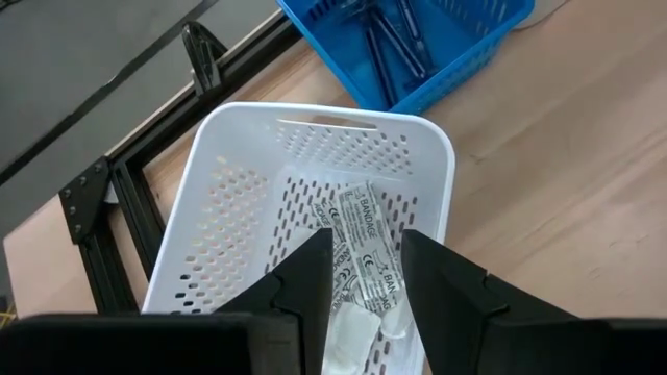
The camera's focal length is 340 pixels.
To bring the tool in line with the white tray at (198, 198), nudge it left.
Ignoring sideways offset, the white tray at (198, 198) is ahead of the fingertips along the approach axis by 9 cm.
